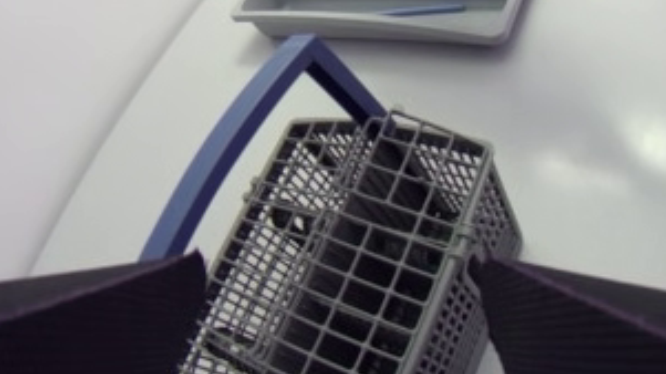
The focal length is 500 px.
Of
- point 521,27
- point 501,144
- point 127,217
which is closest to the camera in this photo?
point 501,144

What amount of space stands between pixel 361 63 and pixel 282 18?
110 millimetres

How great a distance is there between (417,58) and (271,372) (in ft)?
1.147

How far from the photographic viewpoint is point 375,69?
20.15 inches

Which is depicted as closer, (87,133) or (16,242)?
(16,242)

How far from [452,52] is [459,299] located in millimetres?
287

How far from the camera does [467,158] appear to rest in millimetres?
276

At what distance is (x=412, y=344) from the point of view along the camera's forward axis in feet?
0.741

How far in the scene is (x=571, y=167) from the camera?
35.2 cm

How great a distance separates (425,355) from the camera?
9.57 inches

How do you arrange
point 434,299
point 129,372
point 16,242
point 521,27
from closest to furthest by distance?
point 129,372 → point 434,299 → point 521,27 → point 16,242

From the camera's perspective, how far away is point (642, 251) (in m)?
0.295

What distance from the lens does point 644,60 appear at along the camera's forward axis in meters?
0.358

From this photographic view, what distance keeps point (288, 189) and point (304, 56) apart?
0.349 ft

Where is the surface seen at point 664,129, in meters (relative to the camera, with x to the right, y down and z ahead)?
(0.255, -0.039, 0.324)

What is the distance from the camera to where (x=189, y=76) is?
0.696m

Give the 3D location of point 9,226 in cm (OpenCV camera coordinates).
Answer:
(-48.3, 7.1, 63.9)

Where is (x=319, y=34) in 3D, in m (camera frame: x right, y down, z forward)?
(-0.016, -0.175, 0.557)

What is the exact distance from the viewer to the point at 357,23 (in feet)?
1.608

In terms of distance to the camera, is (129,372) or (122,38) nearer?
(129,372)

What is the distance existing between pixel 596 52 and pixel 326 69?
0.927 ft

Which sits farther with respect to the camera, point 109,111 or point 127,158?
point 109,111

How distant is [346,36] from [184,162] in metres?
0.245
